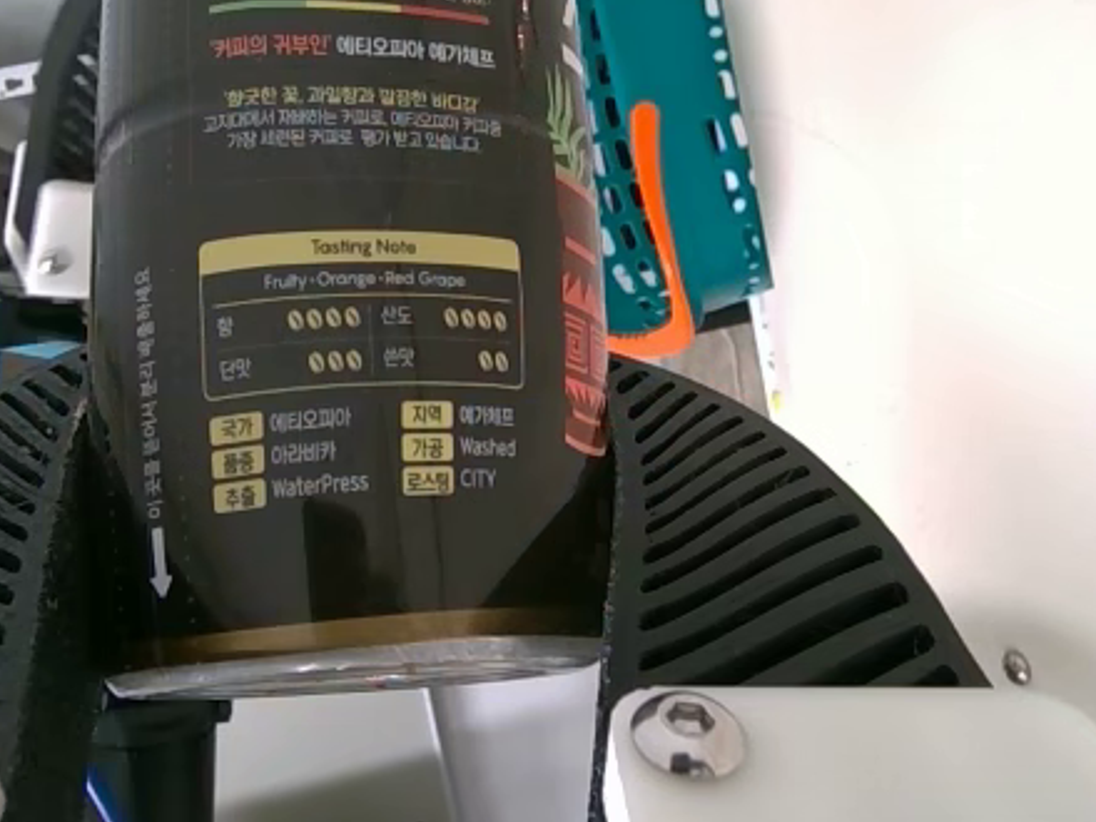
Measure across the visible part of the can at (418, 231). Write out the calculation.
True size ≈ 5.4 cm
Endpoints: (96, 244), (596, 224)
Size in the image = √((596 - 96)² + (244 - 224)²) = 500 px
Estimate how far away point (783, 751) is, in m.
0.06
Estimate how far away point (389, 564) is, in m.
0.09
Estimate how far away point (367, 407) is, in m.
0.09
